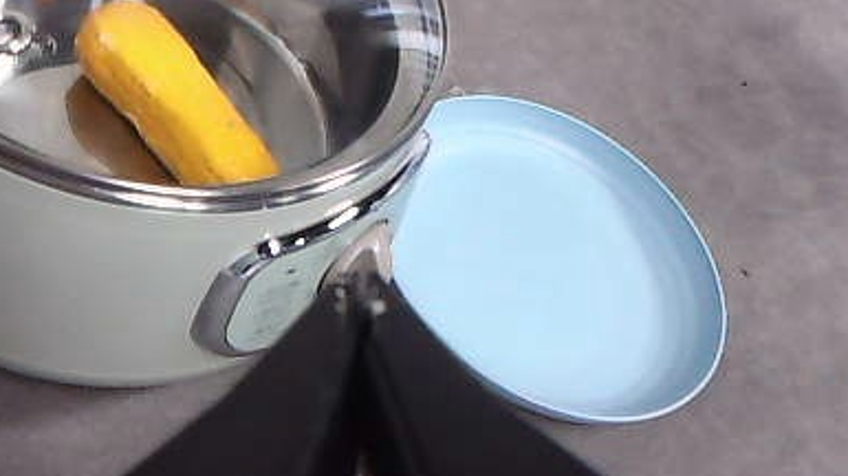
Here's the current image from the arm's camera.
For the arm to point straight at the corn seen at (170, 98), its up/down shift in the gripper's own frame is 2.6 inches down.
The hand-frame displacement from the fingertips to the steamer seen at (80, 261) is 3.5 inches to the left, 3.5 inches down and 6.8 inches forward.
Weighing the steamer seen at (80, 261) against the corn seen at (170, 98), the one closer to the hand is the steamer.
